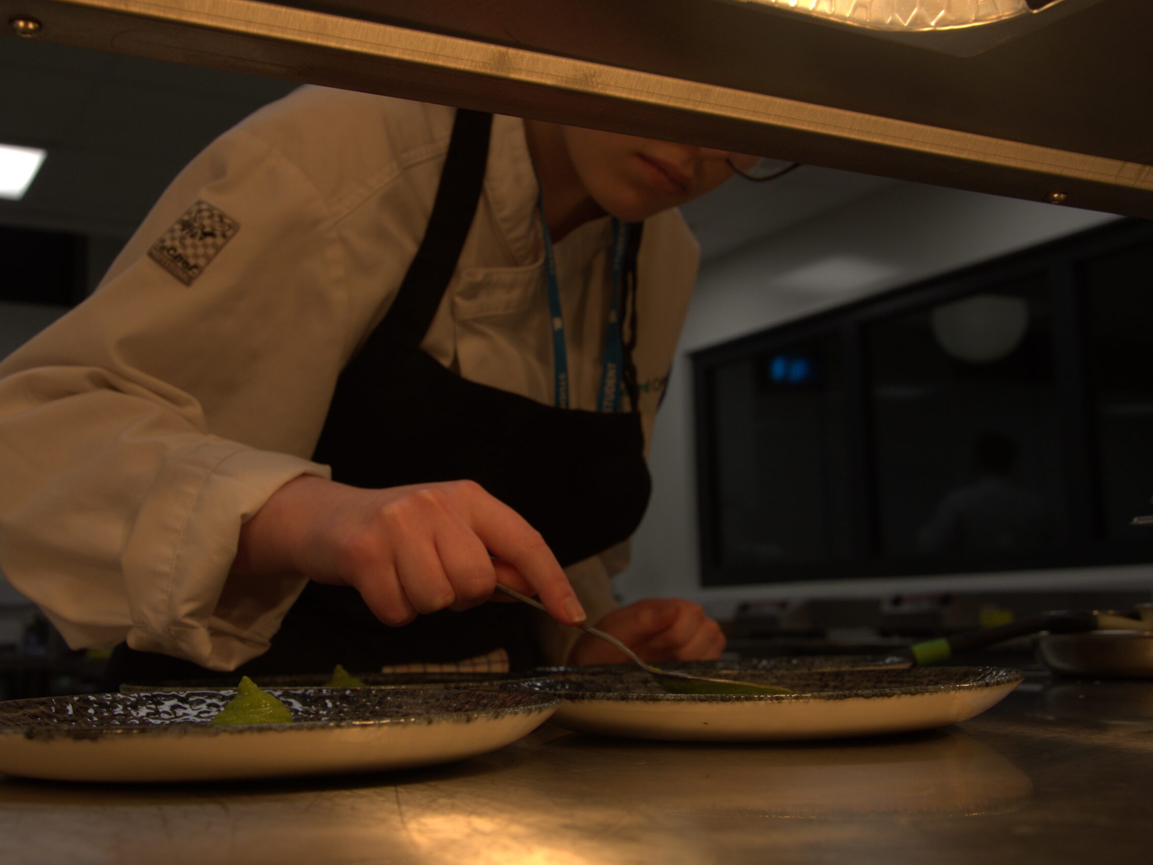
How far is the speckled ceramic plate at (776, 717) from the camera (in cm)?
53.6
